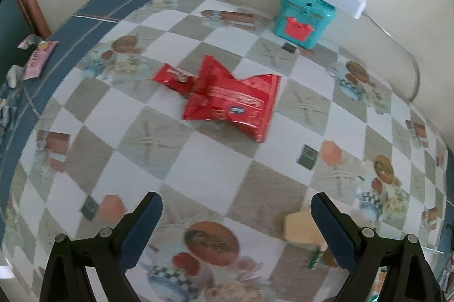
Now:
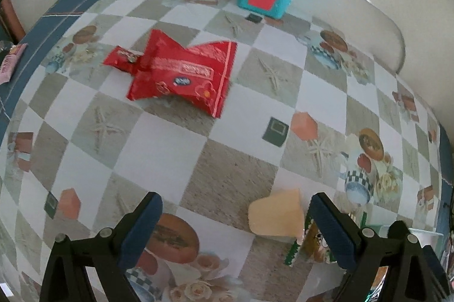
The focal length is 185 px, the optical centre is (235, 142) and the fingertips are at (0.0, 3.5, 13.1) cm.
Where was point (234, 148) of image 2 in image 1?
[273, 169]
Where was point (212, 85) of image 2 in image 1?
[260, 115]
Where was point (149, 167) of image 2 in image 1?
[199, 181]
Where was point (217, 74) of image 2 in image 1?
[265, 106]
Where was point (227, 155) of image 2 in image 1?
[268, 175]
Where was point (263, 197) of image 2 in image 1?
[295, 211]
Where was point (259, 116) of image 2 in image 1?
[295, 143]
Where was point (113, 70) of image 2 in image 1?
[161, 86]
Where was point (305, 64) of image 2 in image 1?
[333, 96]
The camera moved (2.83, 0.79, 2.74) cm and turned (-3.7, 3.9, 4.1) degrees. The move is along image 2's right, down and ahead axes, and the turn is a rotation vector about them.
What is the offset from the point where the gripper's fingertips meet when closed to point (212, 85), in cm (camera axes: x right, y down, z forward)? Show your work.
Match in image 1: (260, 115)
Lens distortion: small
With the camera's turn undone = (260, 115) rotated by (3.7, -3.9, -4.1) degrees = (245, 102)
Parallax in x = 245 − 212 = 33 px
Pixels from centre = 245 − 235 = 10 px
Depth = (focal length × move right − pixels from centre × move ahead) ÷ parallax = (185 × 2.83 − 10 × 2.74) ÷ 33 = (523.55 − 27.4) ÷ 33 = 496.15 ÷ 33 = 15.0 cm
Right of the camera ≈ -2.0 cm
Down from the camera ≈ -4.8 cm
Offset = (right, down, depth) − fingertips = (-2.0, -4.8, 15.0) − (0.0, 3.5, 13.1) = (-2.0, -8.3, 1.9) cm
If I closed now, would that point be between the fingertips? no
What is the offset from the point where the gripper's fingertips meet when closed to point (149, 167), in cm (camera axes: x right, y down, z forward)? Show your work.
Match in image 1: (199, 181)
Lens distortion: too large to triangulate
Depth by eye ≈ 13.7 cm
Right of the camera ≈ -7.0 cm
Down from the camera ≈ 2.0 cm
Offset = (right, down, depth) − fingertips = (-7.0, 2.0, 13.7) − (0.0, 3.5, 13.1) = (-7.0, -1.5, 0.6) cm
If I closed now, would that point be between the fingertips? no
